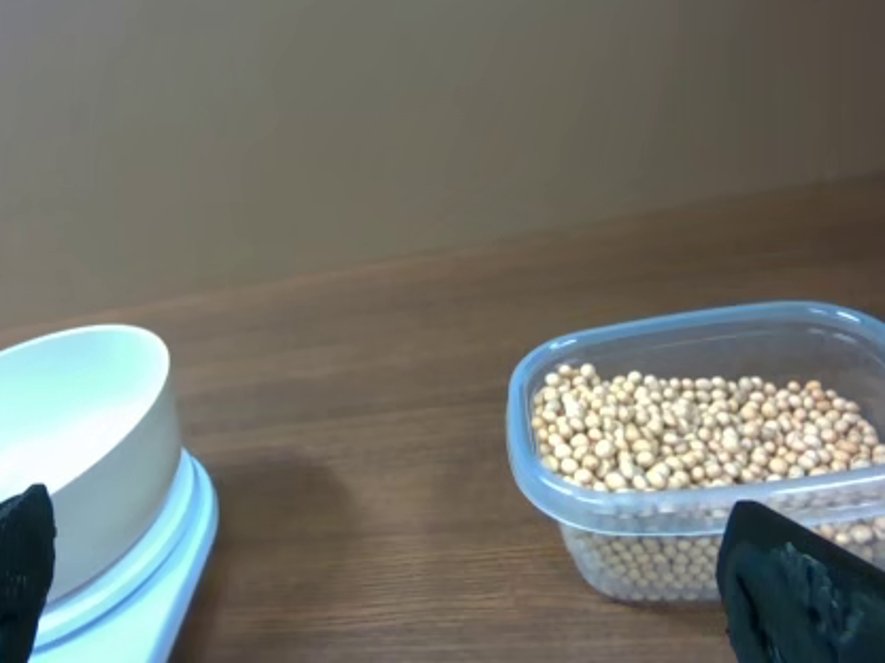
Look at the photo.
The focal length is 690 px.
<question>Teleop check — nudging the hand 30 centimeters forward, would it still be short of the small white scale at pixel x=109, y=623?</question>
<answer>no</answer>
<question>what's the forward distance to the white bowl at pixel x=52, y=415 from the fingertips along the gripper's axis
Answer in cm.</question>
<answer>25.5 centimeters</answer>
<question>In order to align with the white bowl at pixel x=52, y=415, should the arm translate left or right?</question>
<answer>left</answer>
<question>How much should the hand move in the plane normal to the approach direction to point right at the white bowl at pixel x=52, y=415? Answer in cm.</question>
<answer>19.6 centimeters to the left; 16.5 centimeters down</answer>
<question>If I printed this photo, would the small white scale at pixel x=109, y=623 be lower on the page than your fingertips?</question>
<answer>yes</answer>
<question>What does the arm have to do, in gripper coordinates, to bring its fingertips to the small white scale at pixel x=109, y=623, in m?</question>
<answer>0.124 meters to the left; 0.193 meters down; 0.139 meters forward</answer>
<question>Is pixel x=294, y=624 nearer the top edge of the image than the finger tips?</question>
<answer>no</answer>
